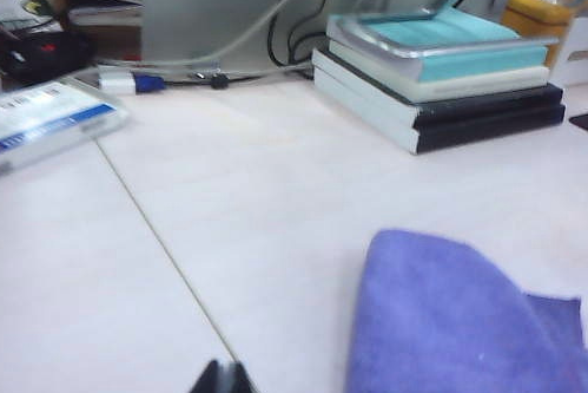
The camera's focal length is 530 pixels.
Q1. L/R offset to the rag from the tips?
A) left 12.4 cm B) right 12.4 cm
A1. B) right 12.4 cm

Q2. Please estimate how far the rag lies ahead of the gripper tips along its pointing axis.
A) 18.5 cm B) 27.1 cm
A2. A) 18.5 cm

